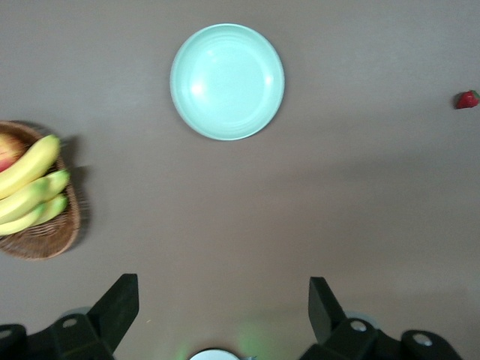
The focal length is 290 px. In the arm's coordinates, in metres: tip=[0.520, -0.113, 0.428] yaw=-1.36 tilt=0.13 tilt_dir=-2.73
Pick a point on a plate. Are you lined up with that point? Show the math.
Plate: pixel (227, 79)
Where the gripper would land: (231, 168)
Gap right in the image ~ -0.003 m
Gap up in the image ~ 0.168 m
Image right, in the arm's axes = (cos(yaw), sin(yaw)) = (cos(-1.36), sin(-1.36)) = (0.209, -0.978)
Image up, in the arm's axes = (-sin(yaw), cos(yaw)) = (0.978, 0.209)
Move = gap right * image right + gap up * image up = -0.003 * (0.209, -0.978) + 0.168 * (0.978, 0.209) = (0.164, 0.038) m
Target = tip + move = (0.520, -0.113) + (0.164, 0.038) = (0.684, -0.075) m
Distance to move = sqrt(0.164**2 + 0.038**2) = 0.168 m
Lined up (within 0.02 m)? 0.168 >= 0.02, so no
